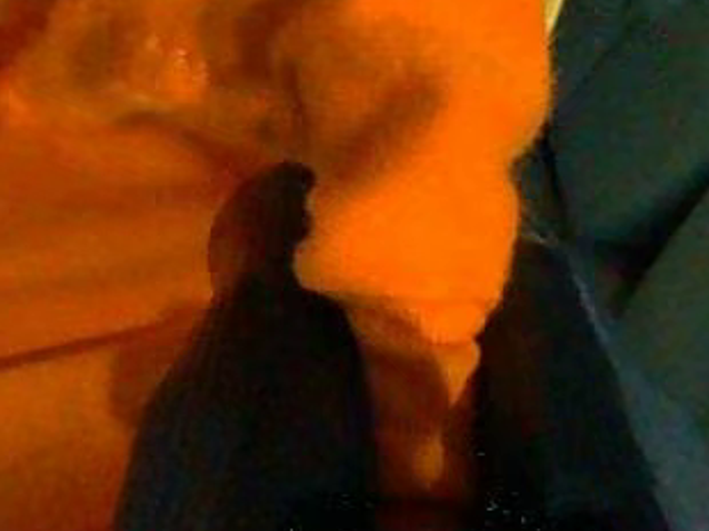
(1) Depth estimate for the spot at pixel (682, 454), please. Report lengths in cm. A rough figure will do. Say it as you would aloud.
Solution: Seven centimetres
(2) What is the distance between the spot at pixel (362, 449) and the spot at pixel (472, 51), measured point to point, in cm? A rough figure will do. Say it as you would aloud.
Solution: Three centimetres
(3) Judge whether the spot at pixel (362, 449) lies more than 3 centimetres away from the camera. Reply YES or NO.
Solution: YES
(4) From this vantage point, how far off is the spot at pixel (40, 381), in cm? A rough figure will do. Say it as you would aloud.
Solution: Ten centimetres
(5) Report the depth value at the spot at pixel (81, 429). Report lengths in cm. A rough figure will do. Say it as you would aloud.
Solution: Ten centimetres
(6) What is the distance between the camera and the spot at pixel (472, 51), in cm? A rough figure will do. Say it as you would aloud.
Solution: Seven centimetres
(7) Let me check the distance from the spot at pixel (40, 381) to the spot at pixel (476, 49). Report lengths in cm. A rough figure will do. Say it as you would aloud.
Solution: Six centimetres
